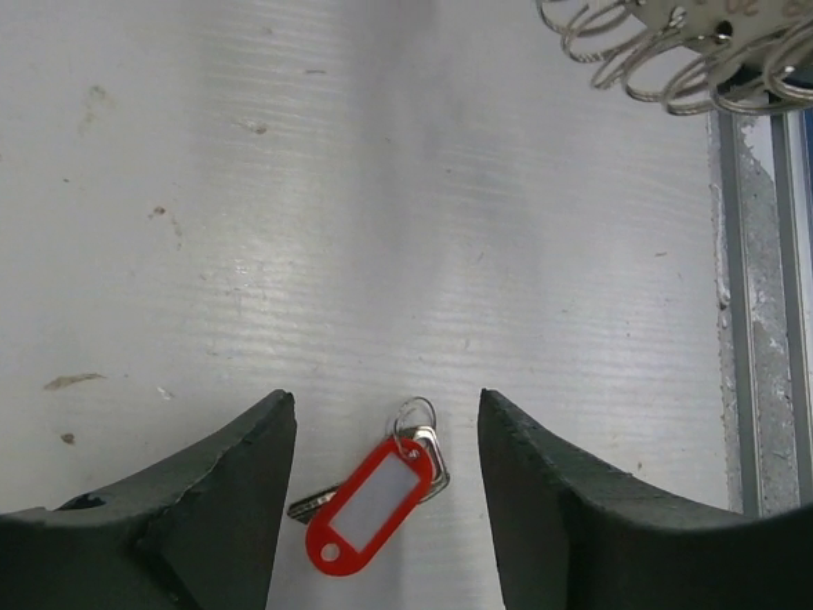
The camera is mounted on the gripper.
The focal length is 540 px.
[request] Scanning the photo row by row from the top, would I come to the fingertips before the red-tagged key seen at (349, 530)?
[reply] Yes.
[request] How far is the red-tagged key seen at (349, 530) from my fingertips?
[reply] 49 mm.
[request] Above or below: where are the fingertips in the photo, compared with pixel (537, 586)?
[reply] Above.
